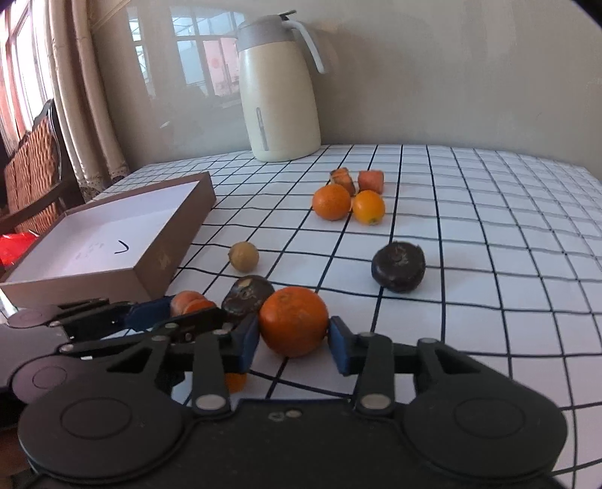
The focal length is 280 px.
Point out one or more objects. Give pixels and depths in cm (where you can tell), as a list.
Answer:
- chair (34, 158)
- dark round fruit (247, 293): 18.7 cm

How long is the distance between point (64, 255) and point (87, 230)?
78mm

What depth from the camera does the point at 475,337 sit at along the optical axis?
15.1 cm

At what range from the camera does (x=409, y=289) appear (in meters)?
0.189

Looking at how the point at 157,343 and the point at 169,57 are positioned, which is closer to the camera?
the point at 157,343

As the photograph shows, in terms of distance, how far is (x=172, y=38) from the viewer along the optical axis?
0.492 metres

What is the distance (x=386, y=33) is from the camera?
1.211 feet

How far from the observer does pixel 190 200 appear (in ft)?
1.019

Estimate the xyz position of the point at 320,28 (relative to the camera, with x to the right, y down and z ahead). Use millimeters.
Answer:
(48, -435, 403)

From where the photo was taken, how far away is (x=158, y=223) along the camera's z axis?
366 mm

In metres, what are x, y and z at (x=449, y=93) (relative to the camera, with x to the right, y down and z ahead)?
(0.284, -0.301, 0.395)

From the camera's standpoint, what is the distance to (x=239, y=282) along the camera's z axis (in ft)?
0.652

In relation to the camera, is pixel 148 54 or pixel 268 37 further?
pixel 148 54

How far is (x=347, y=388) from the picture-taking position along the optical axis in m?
0.146

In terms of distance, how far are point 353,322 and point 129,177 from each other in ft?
2.482

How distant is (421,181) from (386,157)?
0.108 meters

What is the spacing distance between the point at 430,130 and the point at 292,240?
38.9 cm

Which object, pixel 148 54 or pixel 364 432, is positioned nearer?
pixel 364 432
